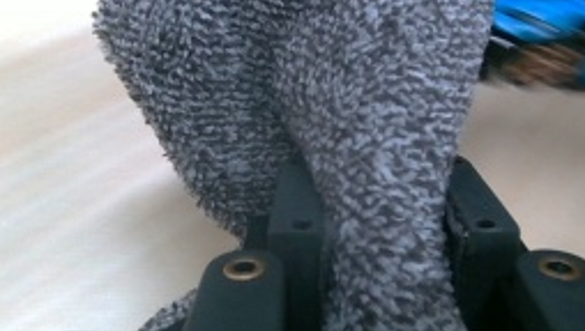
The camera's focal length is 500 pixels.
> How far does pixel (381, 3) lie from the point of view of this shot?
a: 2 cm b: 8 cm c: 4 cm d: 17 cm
b: 8 cm
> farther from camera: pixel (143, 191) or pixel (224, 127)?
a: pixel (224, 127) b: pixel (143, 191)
b: pixel (143, 191)
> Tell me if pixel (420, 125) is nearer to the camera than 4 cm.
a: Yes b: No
b: No
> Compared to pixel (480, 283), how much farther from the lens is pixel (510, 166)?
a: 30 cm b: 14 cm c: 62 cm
b: 14 cm
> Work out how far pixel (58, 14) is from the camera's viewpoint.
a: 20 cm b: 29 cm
a: 20 cm
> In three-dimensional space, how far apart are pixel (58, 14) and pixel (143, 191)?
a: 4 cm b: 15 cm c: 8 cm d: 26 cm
c: 8 cm
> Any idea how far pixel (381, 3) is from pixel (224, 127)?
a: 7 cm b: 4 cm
b: 4 cm
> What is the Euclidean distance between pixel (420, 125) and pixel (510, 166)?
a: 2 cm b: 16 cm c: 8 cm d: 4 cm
b: 16 cm
